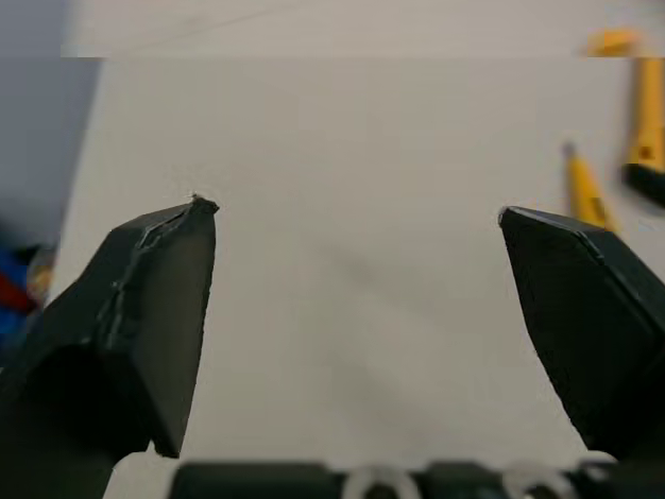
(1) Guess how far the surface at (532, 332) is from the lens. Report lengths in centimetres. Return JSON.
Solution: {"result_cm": 8.6}
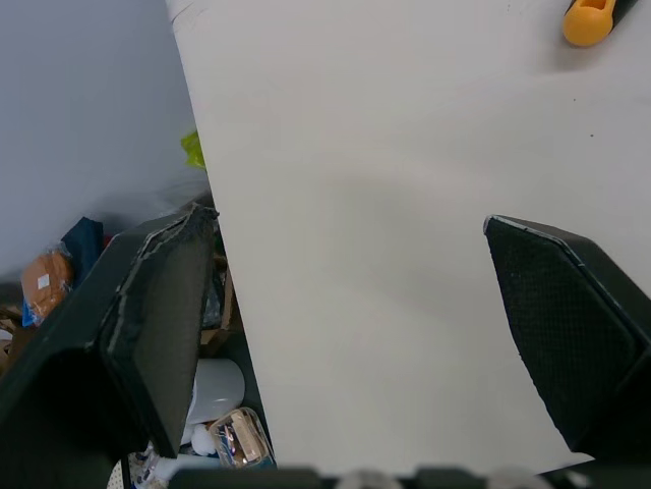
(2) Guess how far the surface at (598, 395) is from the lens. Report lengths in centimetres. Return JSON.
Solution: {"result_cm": 6.2}
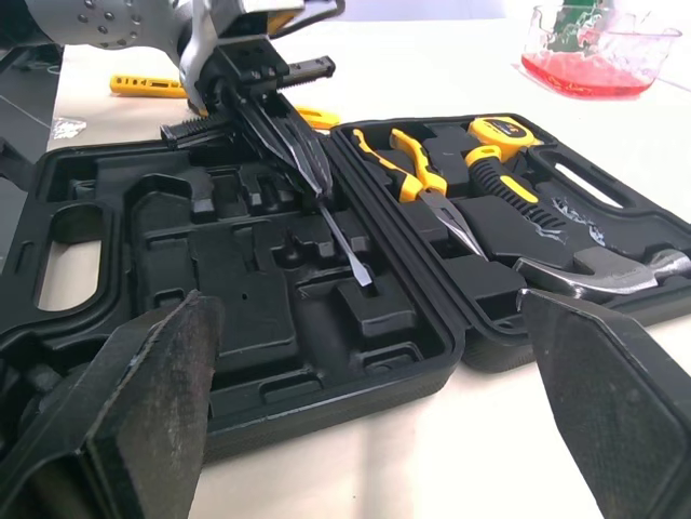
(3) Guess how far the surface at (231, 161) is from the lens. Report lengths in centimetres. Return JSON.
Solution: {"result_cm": 31.1}
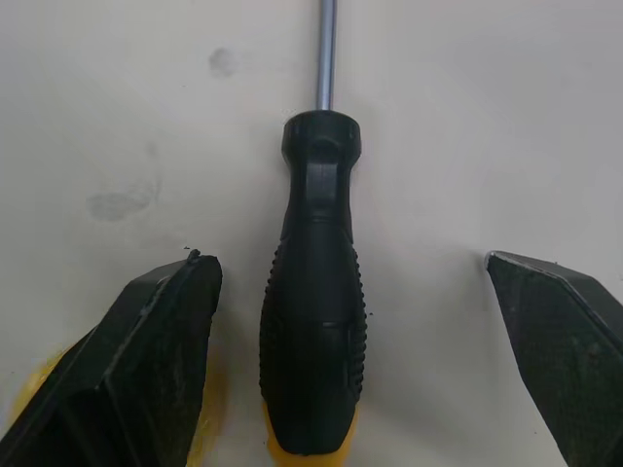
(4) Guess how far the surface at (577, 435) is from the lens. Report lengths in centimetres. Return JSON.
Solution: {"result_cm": 6.4}
